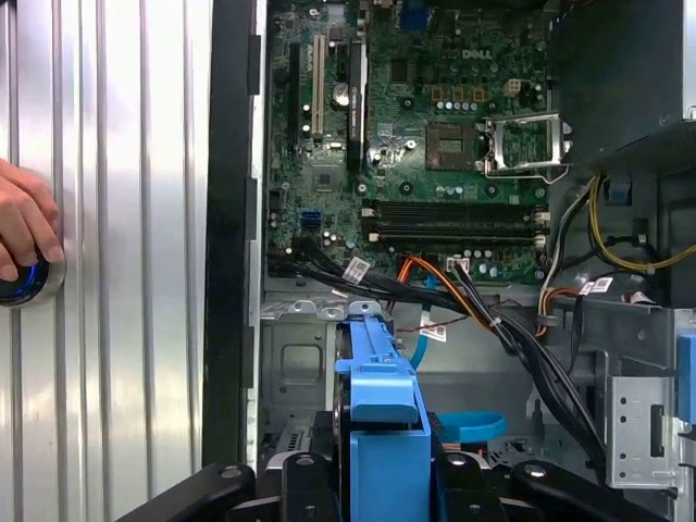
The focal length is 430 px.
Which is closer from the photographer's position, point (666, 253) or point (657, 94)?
point (657, 94)

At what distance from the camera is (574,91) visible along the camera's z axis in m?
0.352

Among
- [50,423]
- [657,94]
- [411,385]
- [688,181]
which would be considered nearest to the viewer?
[411,385]

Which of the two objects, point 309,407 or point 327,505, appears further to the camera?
point 309,407

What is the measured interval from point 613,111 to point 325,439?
1.008 ft

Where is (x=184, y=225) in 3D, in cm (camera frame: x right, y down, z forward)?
(-14.8, -3.7, 39.5)

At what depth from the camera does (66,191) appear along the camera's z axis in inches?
15.43

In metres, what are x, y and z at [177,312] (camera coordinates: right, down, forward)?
(-0.153, 0.043, 0.394)

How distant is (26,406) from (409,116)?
43.4 centimetres

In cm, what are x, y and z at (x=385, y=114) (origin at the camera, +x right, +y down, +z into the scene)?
(3.6, -13.4, 38.2)

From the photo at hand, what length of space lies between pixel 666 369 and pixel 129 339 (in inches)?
16.02

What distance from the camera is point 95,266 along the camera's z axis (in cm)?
39.3

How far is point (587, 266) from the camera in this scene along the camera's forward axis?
0.390 m

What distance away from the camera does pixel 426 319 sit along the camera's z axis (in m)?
0.332

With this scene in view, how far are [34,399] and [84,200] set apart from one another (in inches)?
7.39

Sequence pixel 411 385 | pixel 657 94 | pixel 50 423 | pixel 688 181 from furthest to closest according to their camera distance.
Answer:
1. pixel 50 423
2. pixel 688 181
3. pixel 657 94
4. pixel 411 385

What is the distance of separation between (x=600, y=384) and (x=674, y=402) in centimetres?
14.8

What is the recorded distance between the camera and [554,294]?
359mm

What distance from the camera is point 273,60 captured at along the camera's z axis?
38.0cm

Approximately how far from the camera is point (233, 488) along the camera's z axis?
0.327ft

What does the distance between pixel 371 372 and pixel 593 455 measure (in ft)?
0.715

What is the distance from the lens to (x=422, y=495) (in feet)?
0.366
